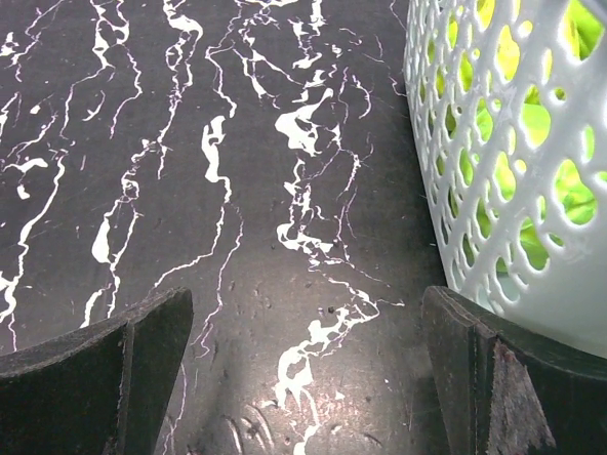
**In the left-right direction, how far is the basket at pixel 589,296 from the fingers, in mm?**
right by 65 mm

